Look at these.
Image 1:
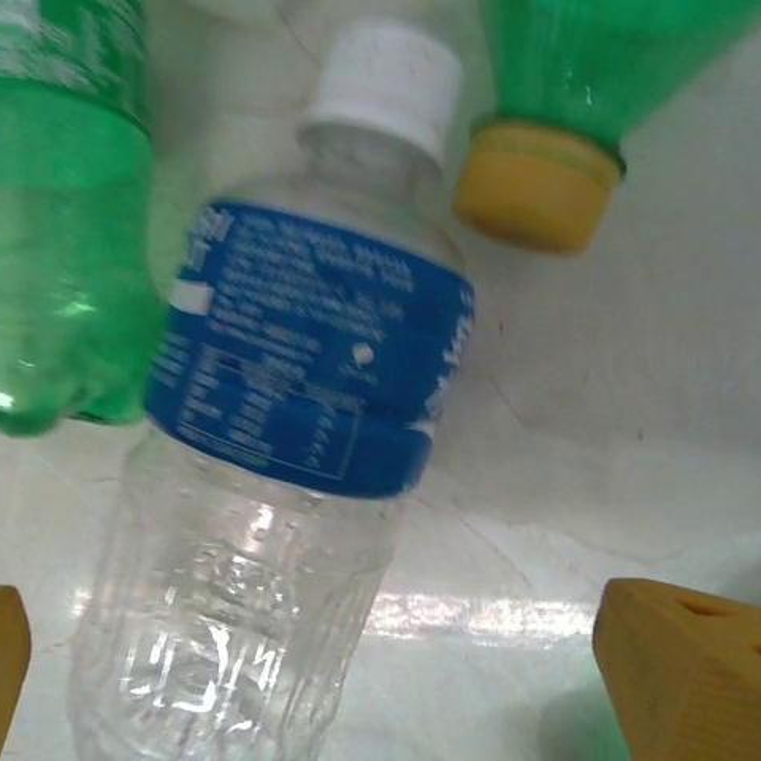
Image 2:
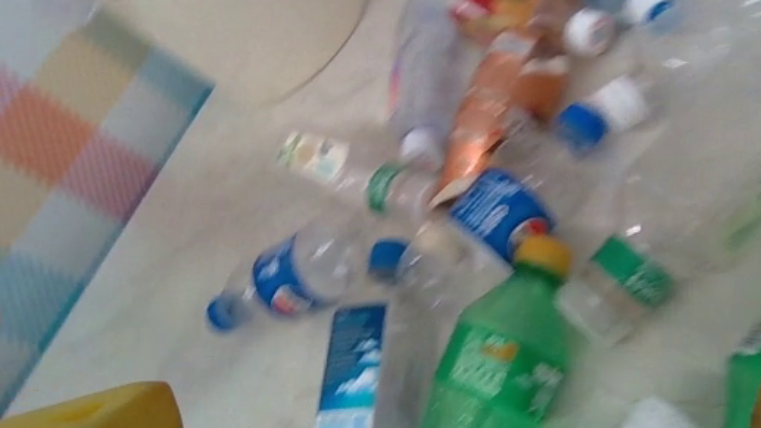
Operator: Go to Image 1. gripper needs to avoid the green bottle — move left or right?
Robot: Right
